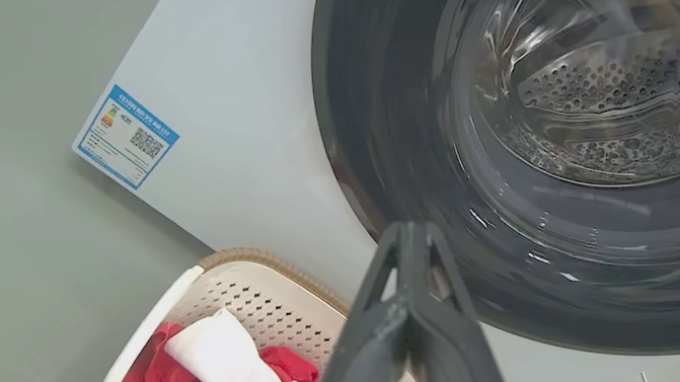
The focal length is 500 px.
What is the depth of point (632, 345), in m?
0.484
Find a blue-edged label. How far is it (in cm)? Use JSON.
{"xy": [126, 142], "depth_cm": 50.8}
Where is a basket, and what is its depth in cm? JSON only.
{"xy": [243, 279], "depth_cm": 46.1}
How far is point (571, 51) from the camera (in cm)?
39.5
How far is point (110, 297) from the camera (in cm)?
50.9
